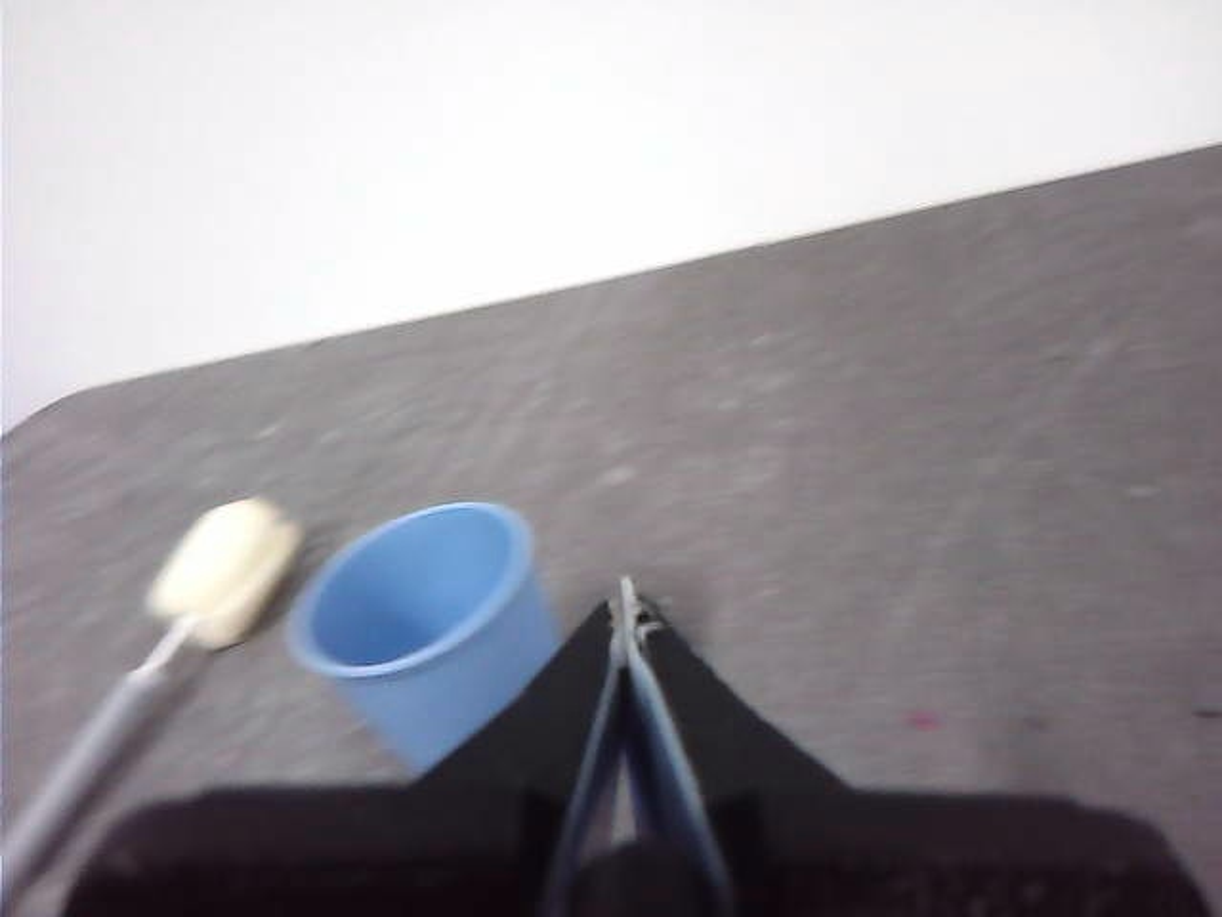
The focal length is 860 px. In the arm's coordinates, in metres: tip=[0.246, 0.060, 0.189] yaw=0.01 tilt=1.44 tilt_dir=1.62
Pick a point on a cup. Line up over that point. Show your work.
Cup: at (424, 619)
Where the gripper would land: below the picture
Error right in the picture ≈ -0.108 m
Error up in the picture ≈ 0.160 m
Picture right, in the arm's axes = (cos(yaw), sin(yaw)) = (cos(0.01), sin(0.01)) = (1.000, 0.010)
Picture up, in the arm's axes = (-sin(yaw), cos(yaw)) = (-0.010, 1.000)
Move = error right · picture right + error up · picture up = -0.108 · (1.000, 0.010) + 0.160 · (-0.010, 1.000) = (-0.110, 0.159) m
Goal = tip + move = (0.246, 0.060) + (-0.110, 0.159) = (0.136, 0.219) m
Length of the move = √((-0.110)² + 0.159²) = 0.193 m
Lined up before the move (within 0.02 m)? 0.193 ≥ 0.02, so no
